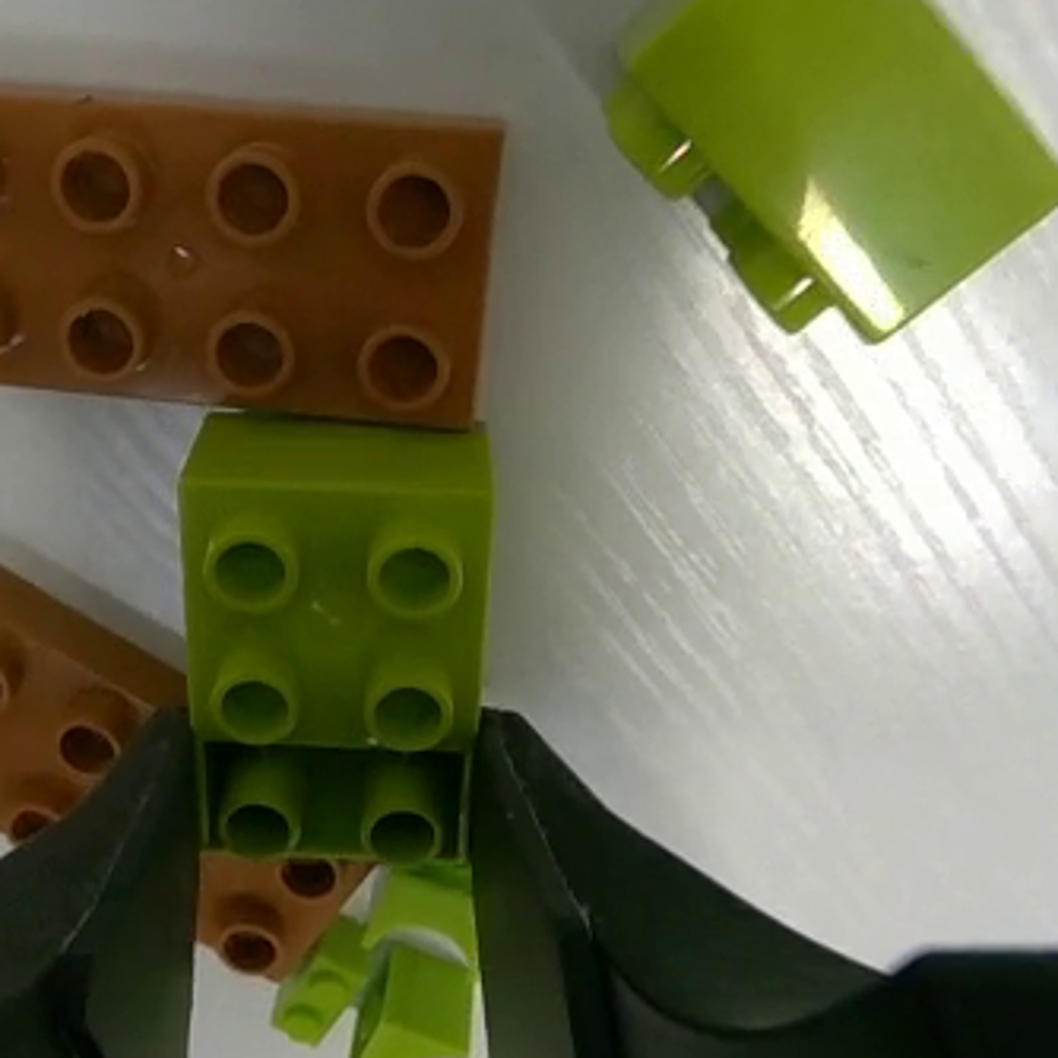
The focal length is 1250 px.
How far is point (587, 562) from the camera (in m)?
0.148
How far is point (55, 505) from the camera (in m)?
0.154
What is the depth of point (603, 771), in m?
0.160
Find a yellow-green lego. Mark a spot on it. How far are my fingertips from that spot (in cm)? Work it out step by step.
Where the fingertips would meet: at (338, 732), depth ≈ 14.9 cm
Yellow-green lego: at (793, 74), depth ≈ 9.5 cm
Forward = object depth − fingertip depth = 9.5 − 14.9 = -5.4 cm
Right of the fingertips ≈ 3.6 cm
Down from the fingertips ≈ -5.8 cm
Total distance = √(forward² + right² + down²) = √((-5.4)² + 3.6² + (-5.8)²) = 8.7 cm
